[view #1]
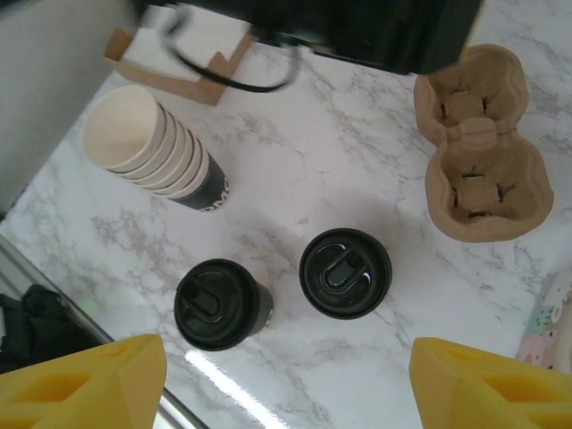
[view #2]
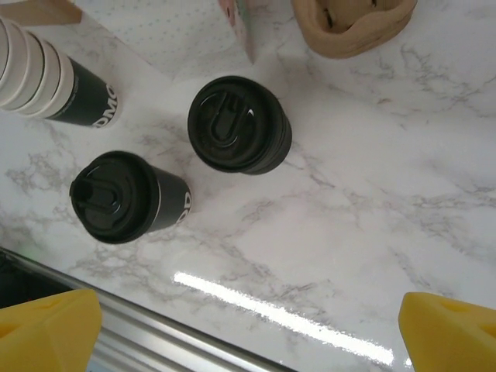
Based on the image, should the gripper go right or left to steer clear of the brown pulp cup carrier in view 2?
left
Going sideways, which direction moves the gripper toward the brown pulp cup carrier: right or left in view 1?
right
